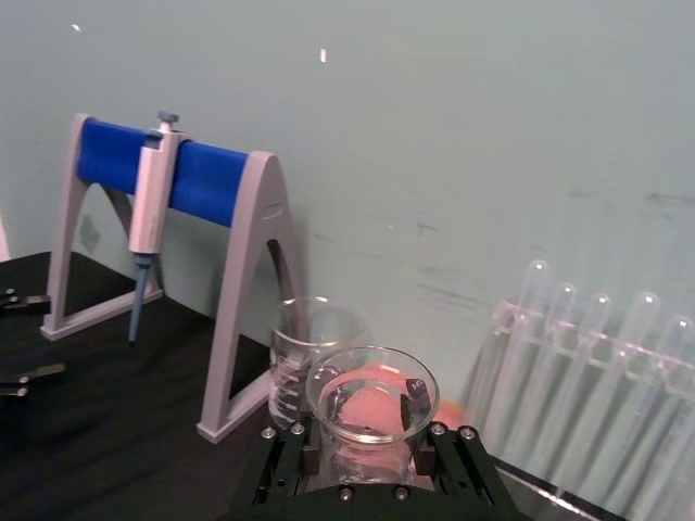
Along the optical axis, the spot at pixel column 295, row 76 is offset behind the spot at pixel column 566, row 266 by 3 inches.
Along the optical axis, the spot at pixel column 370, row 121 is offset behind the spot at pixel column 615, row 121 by 4 inches.
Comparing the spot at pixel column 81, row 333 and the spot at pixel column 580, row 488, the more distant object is the spot at pixel column 81, row 333.
